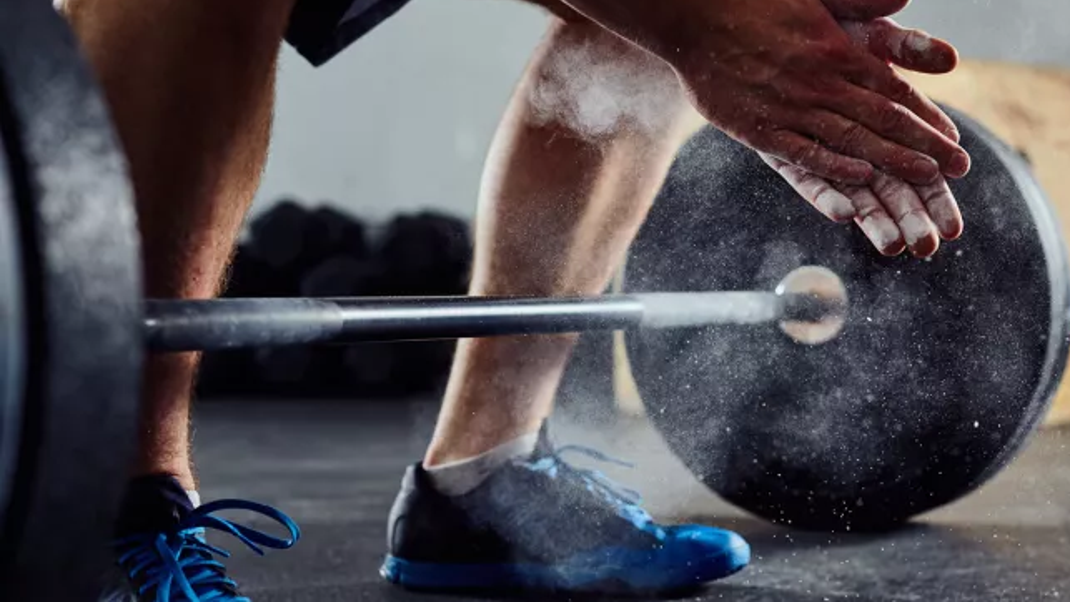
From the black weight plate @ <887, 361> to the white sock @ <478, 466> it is forty-one centimetres.
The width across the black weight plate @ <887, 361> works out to forty-three centimetres.
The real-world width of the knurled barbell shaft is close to three centimetres.
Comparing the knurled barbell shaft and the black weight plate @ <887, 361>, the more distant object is the black weight plate.
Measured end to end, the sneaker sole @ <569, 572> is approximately thirty-three centimetres.
